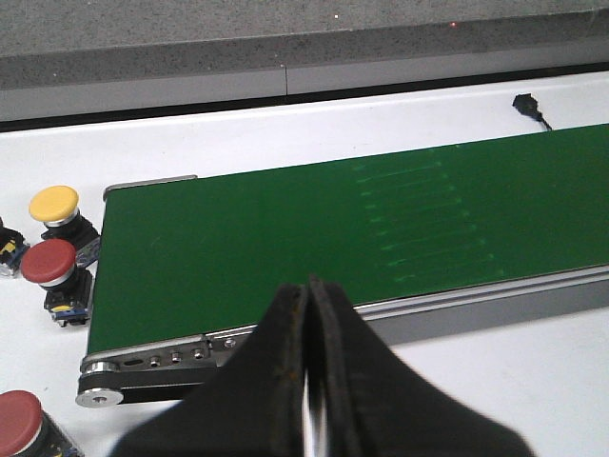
**Between the spot at (313,107) and the spot at (212,192), what's the distance?
A) 16.9 cm B) 23.9 cm**
B) 23.9 cm

**I need the actual distance from the spot at (501,37) to the spot at (320,202), not the on-screen one.
A) 15.6 cm B) 23.3 cm C) 34.7 cm**
C) 34.7 cm

**Which has the larger distance to the camera, the spot at (212,192) or the spot at (139,102)?
A) the spot at (139,102) B) the spot at (212,192)**
A) the spot at (139,102)

**What distance is the spot at (320,202) from the camera at?
A) 39.1 cm B) 147.1 cm C) 75.8 cm**
A) 39.1 cm

